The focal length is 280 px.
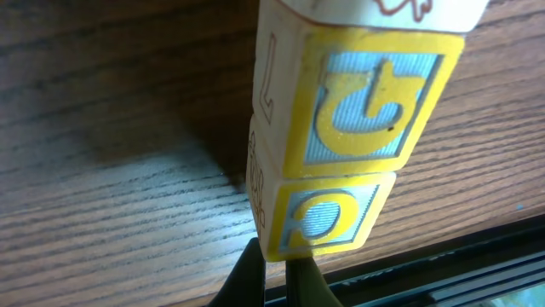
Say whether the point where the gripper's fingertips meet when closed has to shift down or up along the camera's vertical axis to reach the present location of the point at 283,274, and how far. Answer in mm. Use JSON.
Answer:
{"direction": "down", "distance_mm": 26}

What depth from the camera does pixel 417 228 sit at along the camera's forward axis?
0.468 ft

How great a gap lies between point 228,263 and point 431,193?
9.6 centimetres

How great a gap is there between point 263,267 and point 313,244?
0.016 metres

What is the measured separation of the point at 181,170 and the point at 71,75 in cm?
3.7

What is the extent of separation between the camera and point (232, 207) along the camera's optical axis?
0.328 ft

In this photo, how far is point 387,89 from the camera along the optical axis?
0.153 feet

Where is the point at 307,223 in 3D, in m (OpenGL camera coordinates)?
(0.008, -0.016, -0.066)

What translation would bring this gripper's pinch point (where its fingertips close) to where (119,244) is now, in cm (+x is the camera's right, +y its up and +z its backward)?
(-5.4, 0.2, -0.2)

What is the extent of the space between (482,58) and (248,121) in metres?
0.076

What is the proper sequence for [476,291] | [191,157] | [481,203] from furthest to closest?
[476,291], [481,203], [191,157]

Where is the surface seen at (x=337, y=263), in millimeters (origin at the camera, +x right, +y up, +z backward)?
(33, -57, -144)

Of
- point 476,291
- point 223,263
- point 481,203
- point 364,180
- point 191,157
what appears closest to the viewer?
point 364,180

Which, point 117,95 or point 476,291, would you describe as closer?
point 117,95

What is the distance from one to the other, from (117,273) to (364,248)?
11.2 cm

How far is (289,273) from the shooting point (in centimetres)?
7.5

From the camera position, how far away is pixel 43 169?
7.3cm

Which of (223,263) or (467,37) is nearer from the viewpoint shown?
(467,37)

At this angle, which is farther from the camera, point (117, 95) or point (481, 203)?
point (481, 203)

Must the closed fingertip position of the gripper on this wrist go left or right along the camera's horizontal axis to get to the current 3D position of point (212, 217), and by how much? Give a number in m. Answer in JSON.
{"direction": "left", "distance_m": 0.021}

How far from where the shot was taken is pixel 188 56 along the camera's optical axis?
0.065 metres

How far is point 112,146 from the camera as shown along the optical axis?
7.4 cm

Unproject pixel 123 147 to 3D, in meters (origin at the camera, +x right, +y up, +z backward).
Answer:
(-0.041, 0.002, -0.075)

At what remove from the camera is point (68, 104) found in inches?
2.56

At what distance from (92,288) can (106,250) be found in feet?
0.082

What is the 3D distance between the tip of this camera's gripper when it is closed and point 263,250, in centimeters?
2.3

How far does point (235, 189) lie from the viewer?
95 mm
